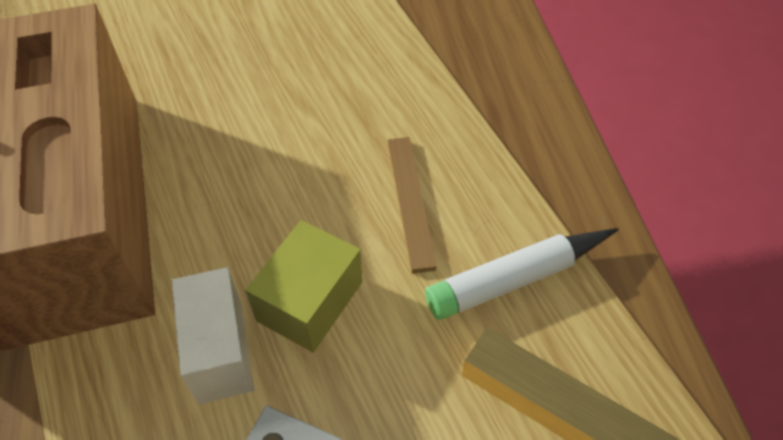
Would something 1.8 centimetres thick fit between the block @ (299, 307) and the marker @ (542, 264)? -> Yes.
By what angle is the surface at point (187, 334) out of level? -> 0°.
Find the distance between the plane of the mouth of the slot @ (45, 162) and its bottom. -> 0.5 centimetres.
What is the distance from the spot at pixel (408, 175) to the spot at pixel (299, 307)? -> 11.1 centimetres.
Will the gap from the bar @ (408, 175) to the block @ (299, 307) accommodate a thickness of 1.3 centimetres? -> Yes.
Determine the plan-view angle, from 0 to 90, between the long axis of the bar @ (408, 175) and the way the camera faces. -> 8°.
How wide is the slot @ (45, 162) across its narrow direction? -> 2.1 centimetres.
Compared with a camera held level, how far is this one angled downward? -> 54°.
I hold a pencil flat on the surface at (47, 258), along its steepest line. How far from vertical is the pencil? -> 0°.
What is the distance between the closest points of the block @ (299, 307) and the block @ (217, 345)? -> 0.6 centimetres.
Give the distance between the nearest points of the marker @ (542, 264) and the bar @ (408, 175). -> 1.2 centimetres.
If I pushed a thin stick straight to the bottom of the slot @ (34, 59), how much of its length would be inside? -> 1.5 centimetres.
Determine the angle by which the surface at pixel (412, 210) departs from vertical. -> 90°.
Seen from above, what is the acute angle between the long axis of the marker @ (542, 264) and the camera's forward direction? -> 66°.
